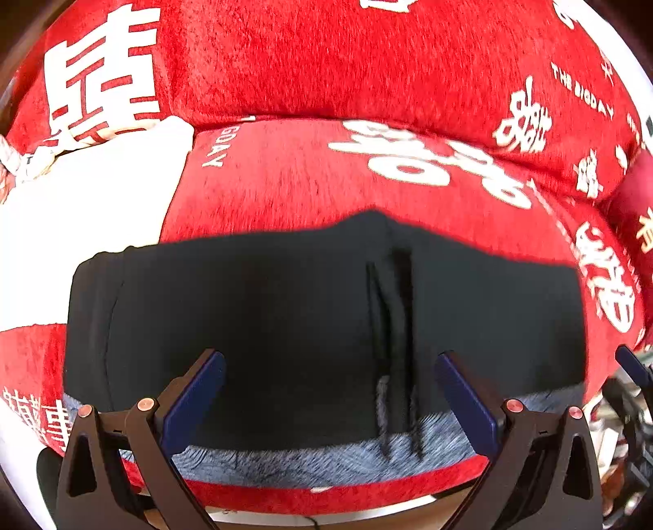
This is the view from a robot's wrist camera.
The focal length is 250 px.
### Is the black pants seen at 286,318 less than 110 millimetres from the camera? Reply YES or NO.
NO.

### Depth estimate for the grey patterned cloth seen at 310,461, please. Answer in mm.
127 millimetres.

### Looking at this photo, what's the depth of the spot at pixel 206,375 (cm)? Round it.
9 centimetres.

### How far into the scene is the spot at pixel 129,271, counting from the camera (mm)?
162 millimetres.

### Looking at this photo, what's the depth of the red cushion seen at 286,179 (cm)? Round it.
27 centimetres.

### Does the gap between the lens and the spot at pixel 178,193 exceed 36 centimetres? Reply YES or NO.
NO.

